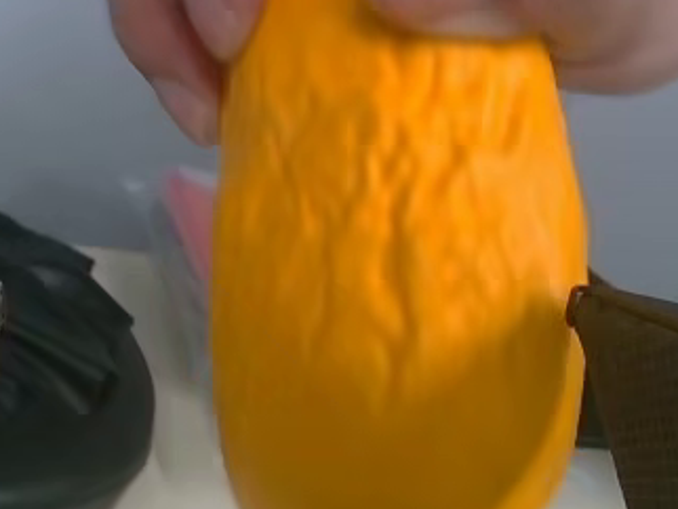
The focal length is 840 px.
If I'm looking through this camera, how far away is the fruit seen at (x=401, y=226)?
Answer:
roughly 4.0 inches
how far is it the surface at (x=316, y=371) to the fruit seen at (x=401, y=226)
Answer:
roughly 0.8 inches
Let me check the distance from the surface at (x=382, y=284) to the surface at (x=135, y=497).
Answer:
roughly 12.5 inches
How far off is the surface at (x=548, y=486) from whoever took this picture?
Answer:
roughly 4.3 inches
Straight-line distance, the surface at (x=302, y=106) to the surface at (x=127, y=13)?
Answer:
roughly 1.7 inches
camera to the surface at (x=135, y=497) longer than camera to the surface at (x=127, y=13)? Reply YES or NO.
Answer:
YES
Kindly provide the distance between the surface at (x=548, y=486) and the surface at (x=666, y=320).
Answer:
roughly 1.2 inches
